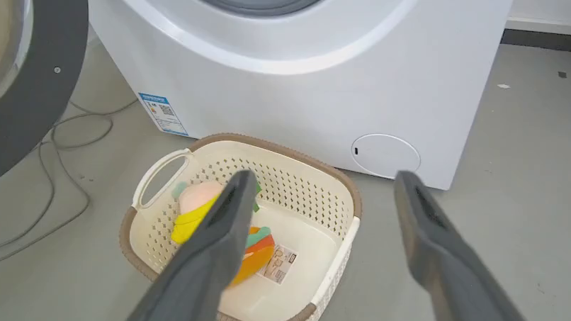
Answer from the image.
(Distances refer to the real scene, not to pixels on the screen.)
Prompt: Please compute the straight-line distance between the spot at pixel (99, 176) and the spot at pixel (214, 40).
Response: Just about 449 mm.

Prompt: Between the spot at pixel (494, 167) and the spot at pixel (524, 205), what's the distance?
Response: approx 90 mm

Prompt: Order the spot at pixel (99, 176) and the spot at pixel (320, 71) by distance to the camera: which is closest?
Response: That would be the spot at pixel (320, 71).

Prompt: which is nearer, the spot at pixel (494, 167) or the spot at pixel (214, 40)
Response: The nearer one is the spot at pixel (214, 40).

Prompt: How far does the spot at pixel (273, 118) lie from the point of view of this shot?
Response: The camera is 599 mm from the spot at pixel (273, 118).

